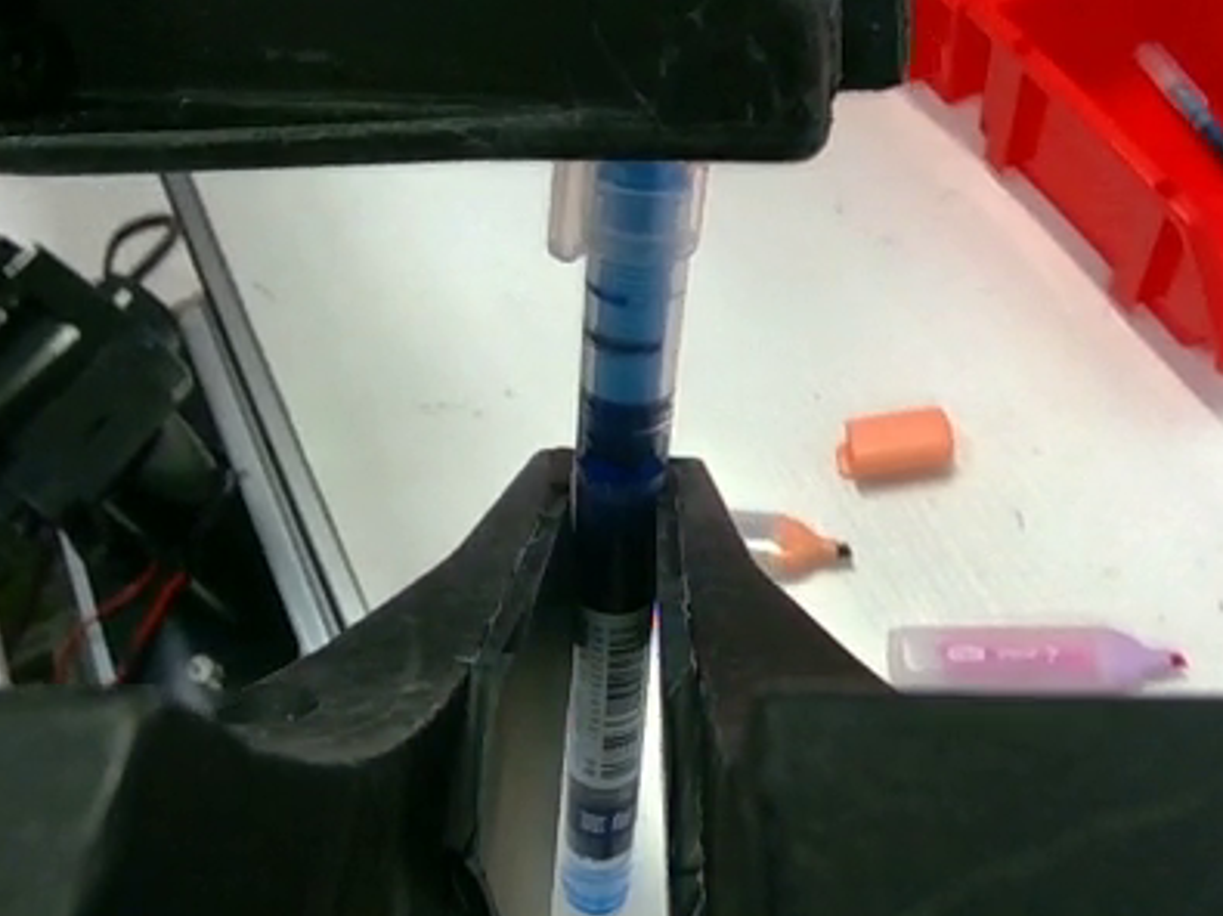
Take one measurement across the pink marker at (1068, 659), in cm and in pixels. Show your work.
Actual size ~ 10.3 cm
Opposite edges: (890, 659), (1184, 659)
Apparent size = 1184 - 890 = 294 px
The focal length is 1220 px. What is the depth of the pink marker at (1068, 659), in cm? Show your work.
Depth = focal length * actual size / apparent size = 1220 * 10.3 / 294 = 42.7 cm
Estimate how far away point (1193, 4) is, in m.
0.543
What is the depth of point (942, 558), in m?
0.462
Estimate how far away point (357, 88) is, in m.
0.095
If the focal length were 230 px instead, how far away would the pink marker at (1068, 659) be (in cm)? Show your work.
Depth = focal length * actual size / apparent size = 230 * 10.3 / 294 = 8.1 cm
